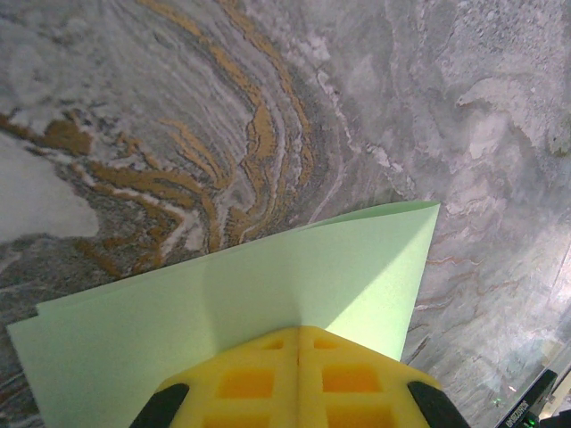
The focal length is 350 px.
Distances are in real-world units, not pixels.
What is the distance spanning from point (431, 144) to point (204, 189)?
0.070m

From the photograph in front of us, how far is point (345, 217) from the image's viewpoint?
0.089m

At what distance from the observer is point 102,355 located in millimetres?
61

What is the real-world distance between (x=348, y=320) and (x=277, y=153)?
0.059 m

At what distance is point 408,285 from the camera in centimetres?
11.9

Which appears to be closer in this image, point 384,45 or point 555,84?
point 384,45

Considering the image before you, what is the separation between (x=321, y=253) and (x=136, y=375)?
0.155 feet

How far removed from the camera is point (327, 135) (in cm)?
7.6

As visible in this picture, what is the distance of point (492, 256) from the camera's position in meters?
0.164

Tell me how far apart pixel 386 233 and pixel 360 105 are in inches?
1.51

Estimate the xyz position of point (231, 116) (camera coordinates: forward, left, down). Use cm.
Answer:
(6.1, 1.0, -1.7)

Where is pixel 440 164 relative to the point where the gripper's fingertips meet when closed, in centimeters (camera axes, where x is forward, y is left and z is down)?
(1.5, -4.5, -5.0)

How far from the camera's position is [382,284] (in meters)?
0.108

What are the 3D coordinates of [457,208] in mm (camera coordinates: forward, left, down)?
(125, -60, -2)

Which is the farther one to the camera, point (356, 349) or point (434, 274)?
point (434, 274)

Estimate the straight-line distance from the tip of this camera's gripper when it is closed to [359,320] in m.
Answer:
0.025

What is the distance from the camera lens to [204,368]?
69mm

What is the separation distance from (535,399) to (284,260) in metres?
0.441

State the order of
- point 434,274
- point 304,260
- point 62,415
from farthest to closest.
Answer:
point 434,274 > point 304,260 > point 62,415

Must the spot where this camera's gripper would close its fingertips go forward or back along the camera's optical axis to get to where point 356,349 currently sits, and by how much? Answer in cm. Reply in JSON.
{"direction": "back", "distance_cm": 1.7}

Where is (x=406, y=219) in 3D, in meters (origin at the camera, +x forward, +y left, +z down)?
(0.104, -0.034, 0.002)

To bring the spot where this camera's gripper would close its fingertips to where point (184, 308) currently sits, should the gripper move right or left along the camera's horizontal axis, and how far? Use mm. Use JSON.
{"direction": "left", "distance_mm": 22}

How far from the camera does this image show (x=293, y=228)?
0.079 m

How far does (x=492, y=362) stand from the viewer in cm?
23.7

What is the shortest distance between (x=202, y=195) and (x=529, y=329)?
304 millimetres

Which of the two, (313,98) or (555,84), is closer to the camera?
(313,98)

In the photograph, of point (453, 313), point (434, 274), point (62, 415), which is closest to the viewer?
point (62, 415)
